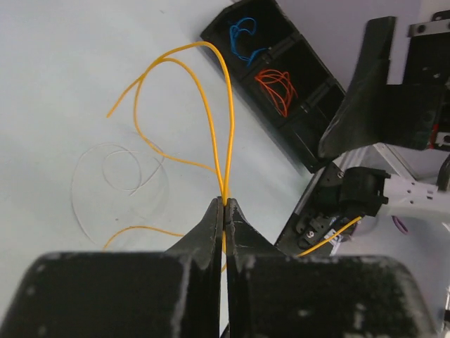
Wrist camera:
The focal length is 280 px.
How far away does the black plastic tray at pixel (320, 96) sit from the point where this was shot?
56.7 centimetres

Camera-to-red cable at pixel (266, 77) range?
61.5 centimetres

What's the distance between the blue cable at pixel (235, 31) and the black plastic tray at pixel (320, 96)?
23.5 centimetres

